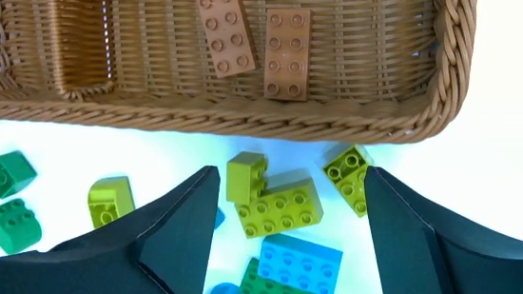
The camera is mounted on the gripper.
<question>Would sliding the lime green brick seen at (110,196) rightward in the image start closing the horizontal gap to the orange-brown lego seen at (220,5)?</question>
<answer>yes</answer>
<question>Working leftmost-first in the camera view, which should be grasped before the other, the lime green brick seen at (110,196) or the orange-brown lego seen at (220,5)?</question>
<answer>the lime green brick</answer>
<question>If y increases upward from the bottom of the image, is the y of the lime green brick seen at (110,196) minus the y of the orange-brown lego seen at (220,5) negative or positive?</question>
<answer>negative</answer>
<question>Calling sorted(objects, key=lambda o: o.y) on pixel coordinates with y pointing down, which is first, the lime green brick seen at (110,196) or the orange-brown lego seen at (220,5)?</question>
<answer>the orange-brown lego</answer>
